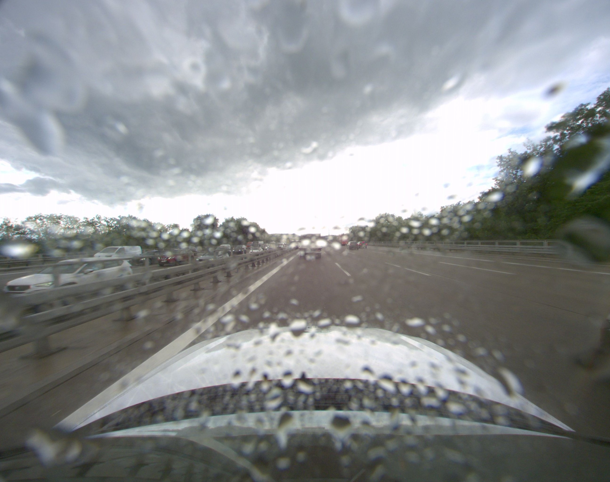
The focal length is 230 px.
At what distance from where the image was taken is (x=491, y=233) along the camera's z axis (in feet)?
86.8

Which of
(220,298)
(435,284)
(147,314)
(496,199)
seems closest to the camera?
(147,314)

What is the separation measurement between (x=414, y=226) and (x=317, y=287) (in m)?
67.4

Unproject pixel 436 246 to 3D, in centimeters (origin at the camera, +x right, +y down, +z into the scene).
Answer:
(1835, 96, 3288)

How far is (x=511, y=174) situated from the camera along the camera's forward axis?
2928cm

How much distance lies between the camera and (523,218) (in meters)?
29.1

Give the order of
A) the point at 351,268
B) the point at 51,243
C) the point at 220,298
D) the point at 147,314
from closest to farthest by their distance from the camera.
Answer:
the point at 147,314 → the point at 220,298 → the point at 351,268 → the point at 51,243

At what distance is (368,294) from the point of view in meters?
6.48

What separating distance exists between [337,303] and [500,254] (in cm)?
2369

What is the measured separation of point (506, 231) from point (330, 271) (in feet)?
81.5

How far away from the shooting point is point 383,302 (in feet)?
18.7

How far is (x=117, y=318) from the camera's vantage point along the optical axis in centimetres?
429

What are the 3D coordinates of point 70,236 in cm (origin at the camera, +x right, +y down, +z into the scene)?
(-6165, -77, 5893)

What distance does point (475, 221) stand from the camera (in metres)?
29.3

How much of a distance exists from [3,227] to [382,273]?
117 m

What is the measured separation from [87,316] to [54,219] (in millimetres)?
100025

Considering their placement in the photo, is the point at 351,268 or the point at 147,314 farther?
the point at 351,268

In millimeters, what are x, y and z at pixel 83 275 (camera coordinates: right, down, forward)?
(-9287, 1446, 9377)

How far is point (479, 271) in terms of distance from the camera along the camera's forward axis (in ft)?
35.3

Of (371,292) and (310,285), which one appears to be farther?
(310,285)

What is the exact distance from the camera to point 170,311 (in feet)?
16.2

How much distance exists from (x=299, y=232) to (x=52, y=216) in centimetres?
9463

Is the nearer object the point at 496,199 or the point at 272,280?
the point at 272,280
